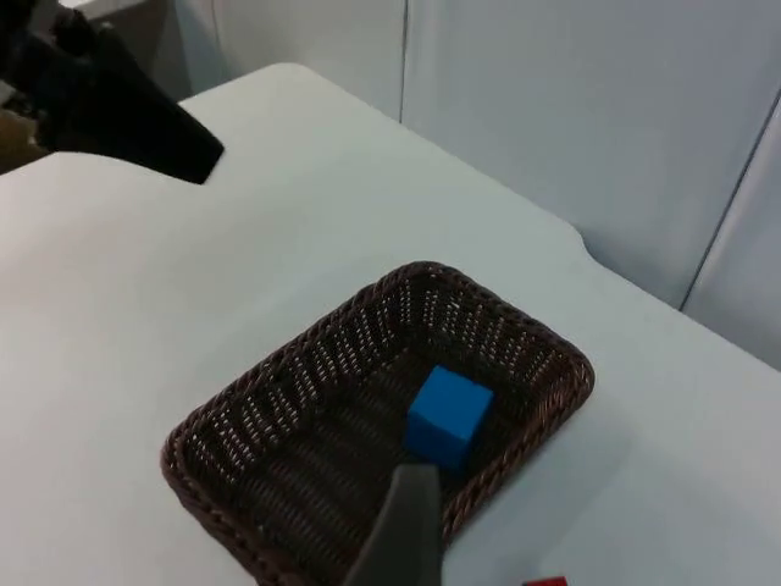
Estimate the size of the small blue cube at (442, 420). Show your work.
True size ~ 7.0 cm
Opposite edges: (425, 458), (463, 377)
Apparent size = sqrt((463 - 425)**2 + (458 - 377)**2) = 89 px
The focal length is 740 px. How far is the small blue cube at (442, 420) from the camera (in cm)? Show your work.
Depth = focal length * true size / apparent size = 740 * 7.0 / 89 = 58.2 cm
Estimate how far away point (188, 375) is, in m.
0.65
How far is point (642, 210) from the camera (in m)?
0.74
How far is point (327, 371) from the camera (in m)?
0.61
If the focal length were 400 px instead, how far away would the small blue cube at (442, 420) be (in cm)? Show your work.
Depth = focal length * true size / apparent size = 400 * 7.0 / 89 = 31.5 cm
